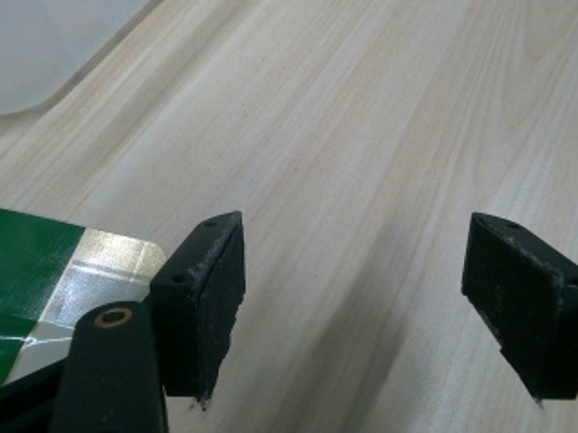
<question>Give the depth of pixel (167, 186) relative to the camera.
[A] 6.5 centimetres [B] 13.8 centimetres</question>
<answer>B</answer>
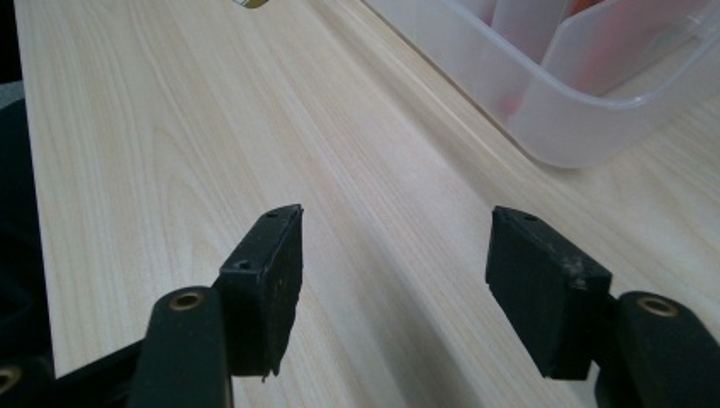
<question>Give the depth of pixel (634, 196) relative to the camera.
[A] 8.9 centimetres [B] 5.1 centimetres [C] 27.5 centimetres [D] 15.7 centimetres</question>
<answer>D</answer>
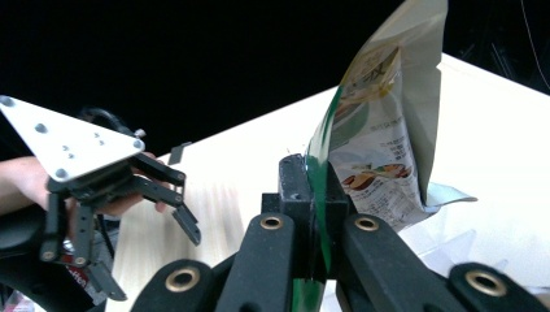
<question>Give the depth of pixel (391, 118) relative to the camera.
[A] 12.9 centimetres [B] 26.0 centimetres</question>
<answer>A</answer>
